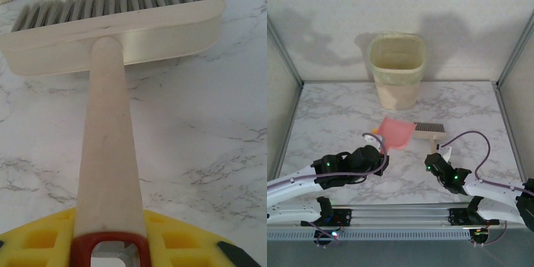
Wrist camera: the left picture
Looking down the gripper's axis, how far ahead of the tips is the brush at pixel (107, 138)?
0.4in

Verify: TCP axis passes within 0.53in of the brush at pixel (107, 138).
no

